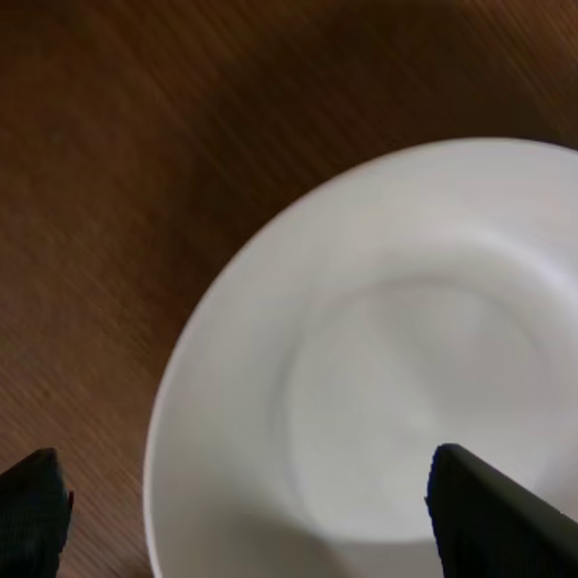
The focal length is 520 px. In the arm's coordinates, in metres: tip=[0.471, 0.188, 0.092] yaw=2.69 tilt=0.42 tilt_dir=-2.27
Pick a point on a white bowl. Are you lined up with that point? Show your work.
White bowl: at (485, 302)
Where the gripper would land: (224, 378)
Offset right in the picture ≈ 0.102 m
Offset up in the picture ≈ 0.025 m
Picture right, in the arm's axes = (cos(yaw), sin(yaw)) = (cos(2.69), sin(2.69)) = (-0.900, 0.436)
Picture up, in the arm's axes = (-sin(yaw), cos(yaw)) = (-0.436, -0.900)
Move = offset right × picture right + offset up × picture up = 0.102 × (-0.900, 0.436) + 0.025 × (-0.436, -0.900) = (-0.103, 0.022) m
New position = tip + move = (0.471, 0.188) + (-0.103, 0.022) = (0.368, 0.210) m
Length of the move = √((-0.103)² + 0.022²) = 0.105 m
Lined up (within 0.02 m)? 0.105 ≥ 0.02, so no
